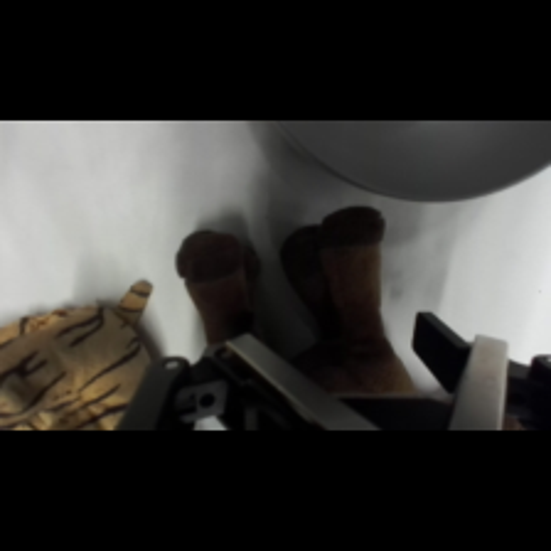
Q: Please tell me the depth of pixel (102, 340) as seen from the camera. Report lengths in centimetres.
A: approximately 13.9 cm
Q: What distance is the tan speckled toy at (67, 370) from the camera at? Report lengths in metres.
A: approximately 0.123 m
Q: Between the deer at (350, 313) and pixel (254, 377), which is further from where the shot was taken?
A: the deer at (350, 313)
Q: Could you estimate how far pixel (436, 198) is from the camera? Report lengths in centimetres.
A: approximately 12.8 cm
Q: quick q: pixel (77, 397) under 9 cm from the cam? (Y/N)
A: N
